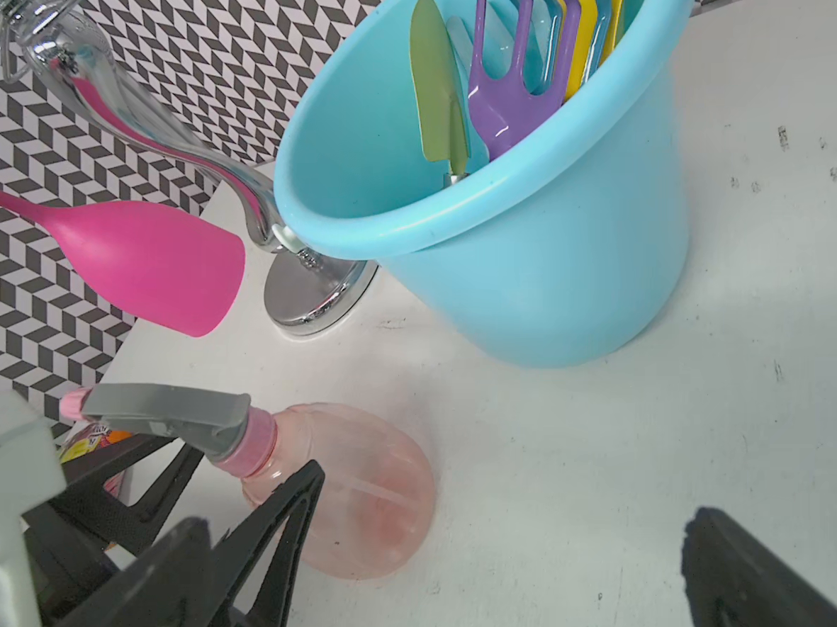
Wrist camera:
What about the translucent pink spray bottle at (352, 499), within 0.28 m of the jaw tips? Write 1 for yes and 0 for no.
1
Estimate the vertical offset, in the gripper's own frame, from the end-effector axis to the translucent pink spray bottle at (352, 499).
down: 0.151 m
